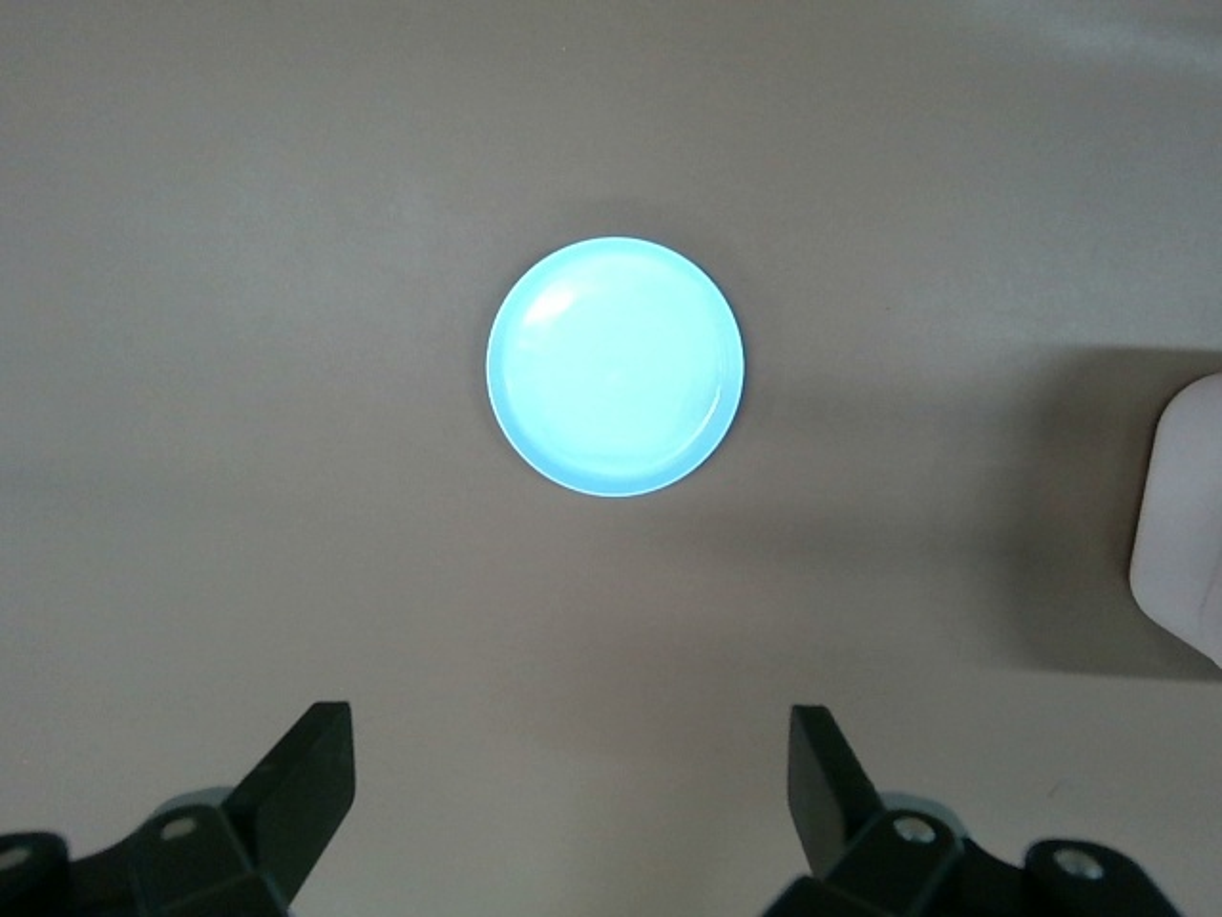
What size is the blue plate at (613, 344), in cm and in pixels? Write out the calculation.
True size ~ 18.5 cm
Edge pixels: (615, 237), (615, 495)
Size in pixels = 495 - 237 = 258 px
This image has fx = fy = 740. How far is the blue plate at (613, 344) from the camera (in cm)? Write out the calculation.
Distance from the camera = focal length * true size / size in pixels = 740 * 18.5 / 258 = 53.1 cm
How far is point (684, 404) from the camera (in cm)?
55.0
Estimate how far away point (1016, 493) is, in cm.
56.3
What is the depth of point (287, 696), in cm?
60.4
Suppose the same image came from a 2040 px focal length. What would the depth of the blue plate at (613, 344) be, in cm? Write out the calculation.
Distance from the camera = focal length * true size / size in pixels = 2040 * 18.5 / 258 = 146.3 cm
